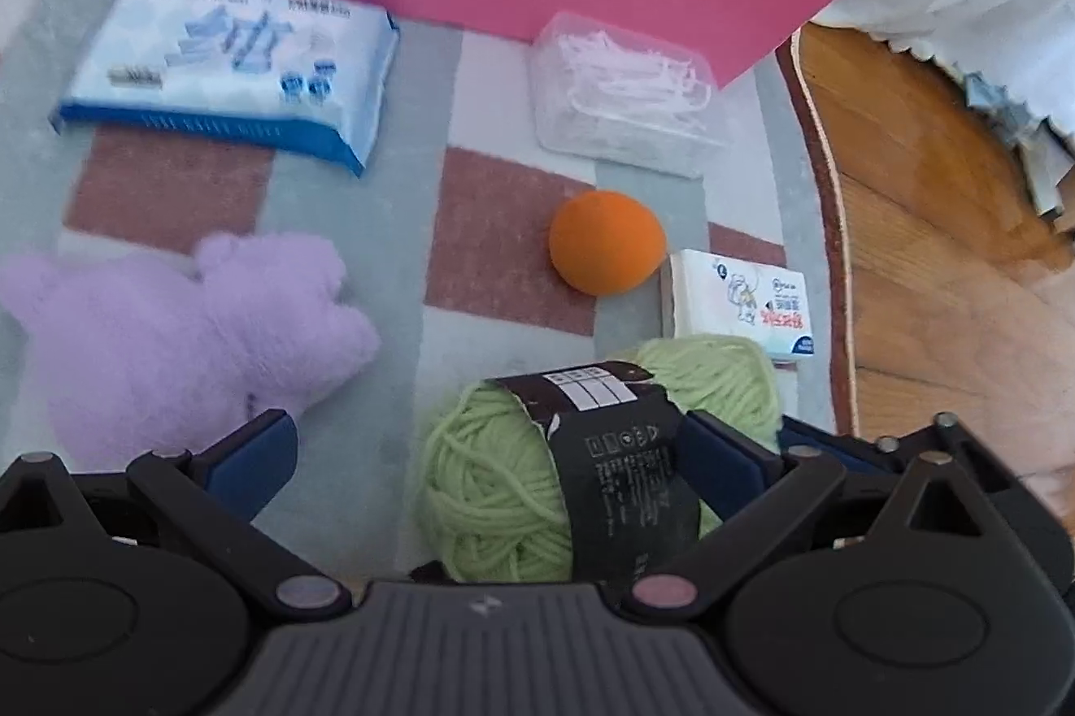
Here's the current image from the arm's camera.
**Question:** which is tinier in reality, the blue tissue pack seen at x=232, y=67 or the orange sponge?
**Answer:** the orange sponge

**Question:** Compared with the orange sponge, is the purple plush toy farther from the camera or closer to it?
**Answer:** closer

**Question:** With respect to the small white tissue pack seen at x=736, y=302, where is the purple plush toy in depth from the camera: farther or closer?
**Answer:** closer

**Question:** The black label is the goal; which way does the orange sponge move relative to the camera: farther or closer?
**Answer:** closer

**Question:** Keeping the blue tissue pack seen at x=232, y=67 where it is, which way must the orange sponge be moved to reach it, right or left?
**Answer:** left

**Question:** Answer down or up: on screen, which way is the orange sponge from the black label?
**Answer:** up

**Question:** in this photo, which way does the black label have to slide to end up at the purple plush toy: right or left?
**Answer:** left

